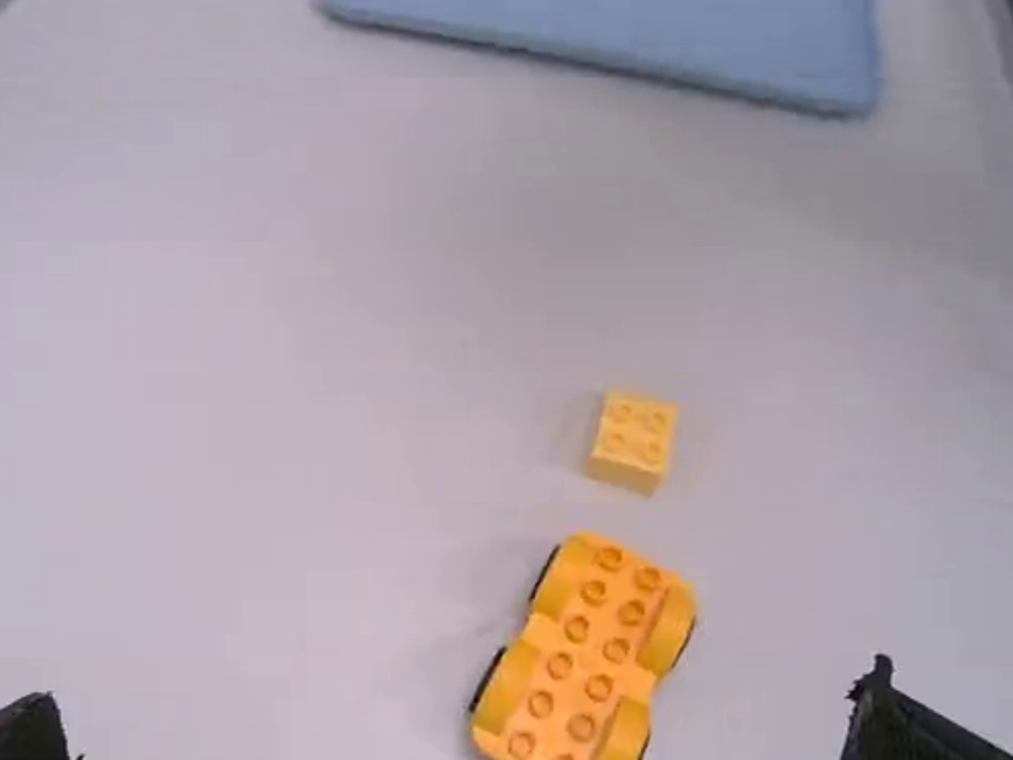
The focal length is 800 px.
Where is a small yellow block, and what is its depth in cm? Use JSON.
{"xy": [632, 444], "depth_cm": 34.3}
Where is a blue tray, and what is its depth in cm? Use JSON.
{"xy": [599, 9], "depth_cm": 54.2}
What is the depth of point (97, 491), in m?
0.336
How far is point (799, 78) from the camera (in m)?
0.510
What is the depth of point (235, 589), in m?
0.318
